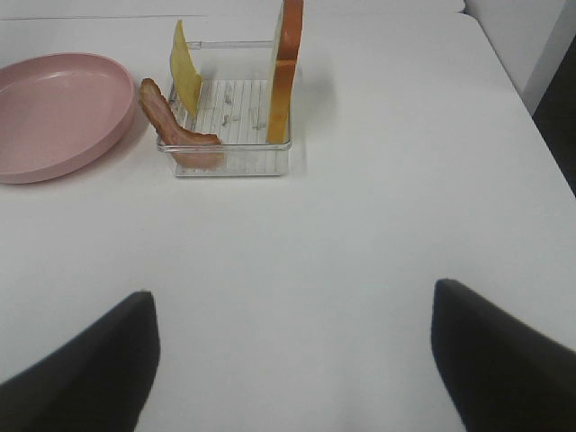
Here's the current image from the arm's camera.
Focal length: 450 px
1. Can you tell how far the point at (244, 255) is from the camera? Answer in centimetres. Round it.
41 centimetres
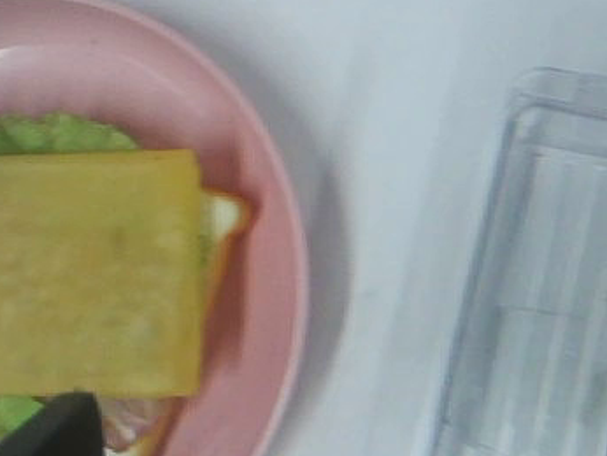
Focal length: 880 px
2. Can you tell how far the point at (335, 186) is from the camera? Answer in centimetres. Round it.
32 centimetres
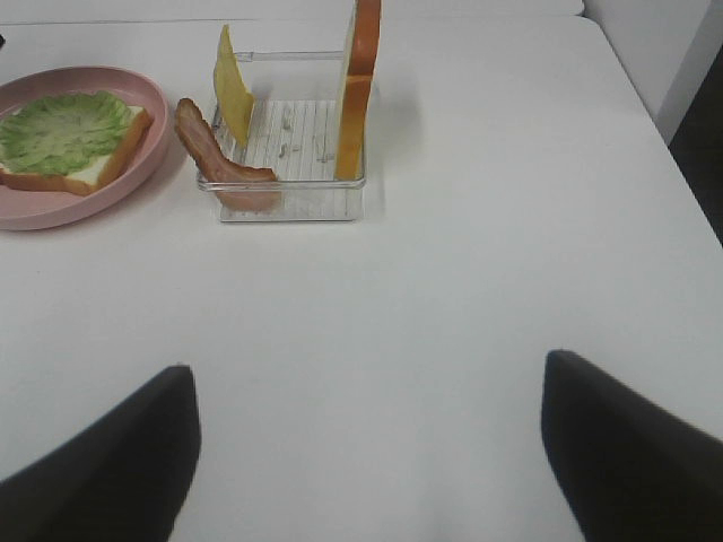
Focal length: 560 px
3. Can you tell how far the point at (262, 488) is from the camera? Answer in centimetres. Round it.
34 centimetres
